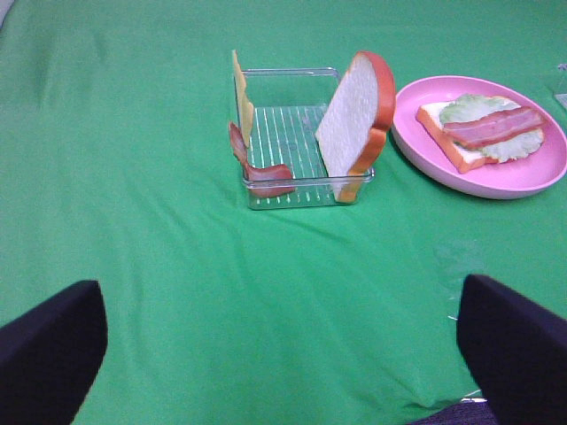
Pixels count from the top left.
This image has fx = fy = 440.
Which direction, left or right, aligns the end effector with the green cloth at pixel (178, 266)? left
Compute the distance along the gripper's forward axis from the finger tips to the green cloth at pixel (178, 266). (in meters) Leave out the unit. 0.260
